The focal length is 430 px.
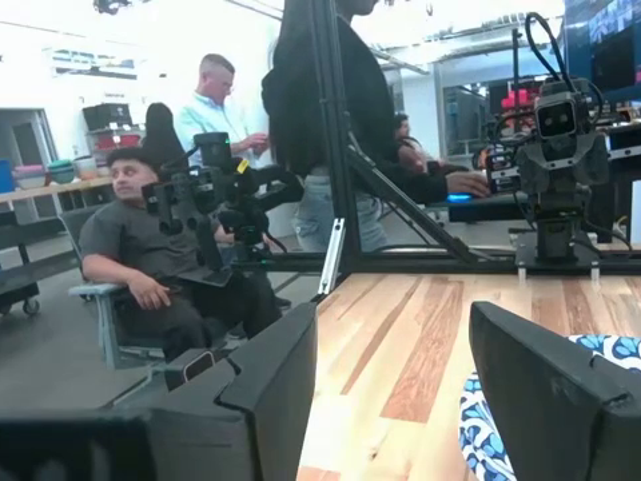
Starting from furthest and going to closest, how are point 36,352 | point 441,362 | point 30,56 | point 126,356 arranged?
point 30,56 > point 36,352 > point 126,356 > point 441,362

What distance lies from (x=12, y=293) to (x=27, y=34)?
2668mm

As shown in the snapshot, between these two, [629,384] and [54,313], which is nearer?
[629,384]

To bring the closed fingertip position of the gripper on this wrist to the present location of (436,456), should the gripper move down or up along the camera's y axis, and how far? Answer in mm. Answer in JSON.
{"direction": "down", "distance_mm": 157}

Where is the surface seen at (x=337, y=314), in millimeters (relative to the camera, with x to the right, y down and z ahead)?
(26, 111, 655)

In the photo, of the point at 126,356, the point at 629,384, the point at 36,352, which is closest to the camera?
the point at 629,384

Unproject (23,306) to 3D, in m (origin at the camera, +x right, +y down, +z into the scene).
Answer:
(-2.336, 0.522, 3.580)

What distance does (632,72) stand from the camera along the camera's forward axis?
892mm

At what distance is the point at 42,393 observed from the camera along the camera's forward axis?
2.23 metres

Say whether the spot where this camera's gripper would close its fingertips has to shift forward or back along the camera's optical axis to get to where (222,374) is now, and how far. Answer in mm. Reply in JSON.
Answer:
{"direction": "back", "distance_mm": 38}

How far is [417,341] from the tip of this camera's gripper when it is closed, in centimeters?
45.6

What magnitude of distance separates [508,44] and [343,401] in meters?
4.98

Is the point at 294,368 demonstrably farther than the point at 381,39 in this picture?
No

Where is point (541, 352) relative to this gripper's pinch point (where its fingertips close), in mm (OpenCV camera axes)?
(20, 0, -35)

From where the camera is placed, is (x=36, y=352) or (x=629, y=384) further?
(x=36, y=352)

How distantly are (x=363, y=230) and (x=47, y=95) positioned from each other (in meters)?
4.73

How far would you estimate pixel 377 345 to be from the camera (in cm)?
54.2

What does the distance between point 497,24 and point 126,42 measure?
152.21 inches

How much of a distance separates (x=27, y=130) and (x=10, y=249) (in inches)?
56.16

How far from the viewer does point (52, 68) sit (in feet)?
14.63

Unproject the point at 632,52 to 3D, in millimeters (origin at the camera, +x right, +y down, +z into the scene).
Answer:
(670, -404, 880)

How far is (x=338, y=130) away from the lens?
0.77 m

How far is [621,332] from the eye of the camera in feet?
1.60

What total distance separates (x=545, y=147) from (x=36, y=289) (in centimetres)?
368.9

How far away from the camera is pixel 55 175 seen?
303.8cm

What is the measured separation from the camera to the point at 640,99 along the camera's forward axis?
2.873ft

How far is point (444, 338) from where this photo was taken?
1.758 feet
